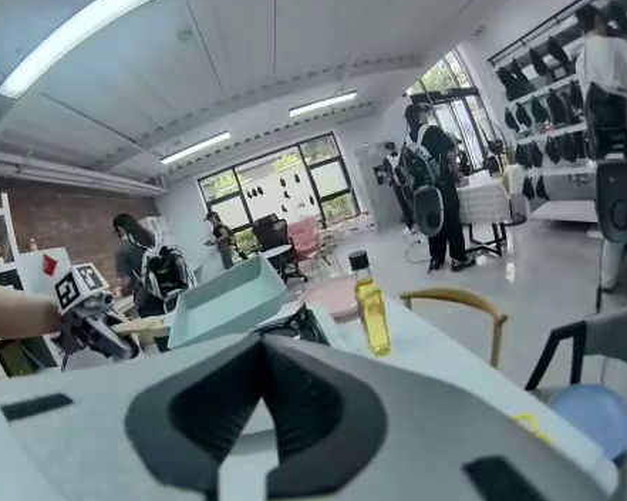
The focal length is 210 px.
What's the camera's distance to the curved ceiling seen at [250, 47]? Use meters. A rough figure will do.
Approximately 1.7 m.
What depth does the camera see the surface at [316, 191] at? Use meters. A rough figure will do.
Looks like 4.4 m.
Tell me the distance between the camera and the surface at [432, 251]. Use meters. A rough figure will do.
Estimated at 2.3 m.
What's nearer the camera in this picture, the surface at [356, 151] or the surface at [148, 54]?
The surface at [148, 54] is nearer.
If I'm looking through this camera, how far away is the surface at [266, 245]? Use meters. A rough figure will do.
Estimated at 3.7 m.
